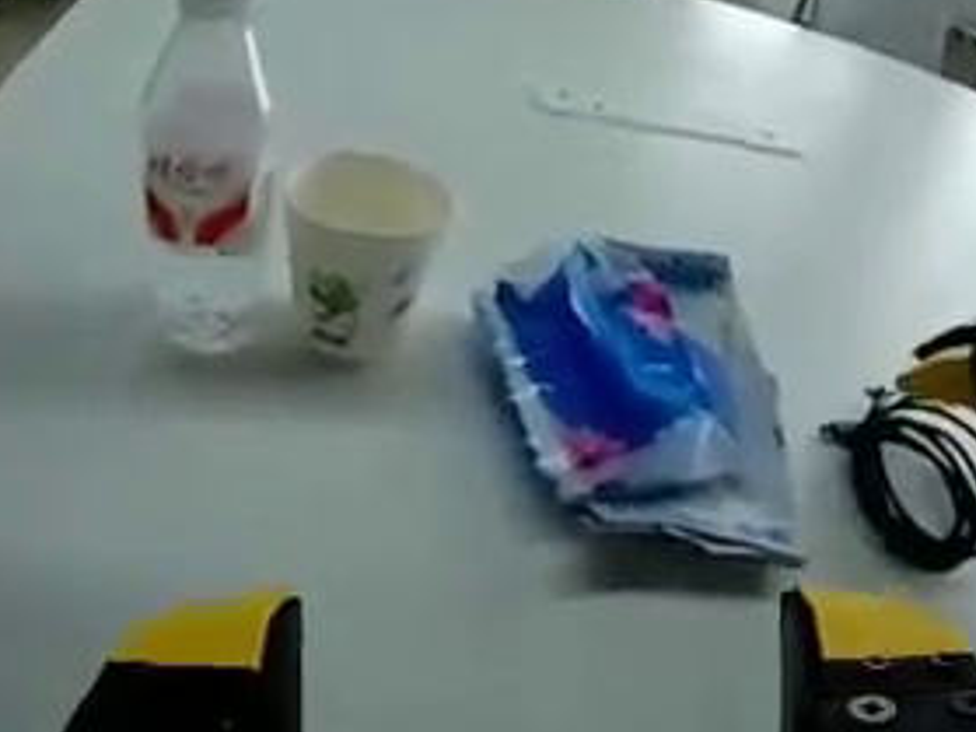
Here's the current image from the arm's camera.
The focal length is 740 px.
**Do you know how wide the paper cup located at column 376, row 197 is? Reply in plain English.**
The width across the paper cup located at column 376, row 197 works out to 6.1 centimeters.

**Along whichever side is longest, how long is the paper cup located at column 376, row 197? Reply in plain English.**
The length of the paper cup located at column 376, row 197 is about 8.9 centimeters.

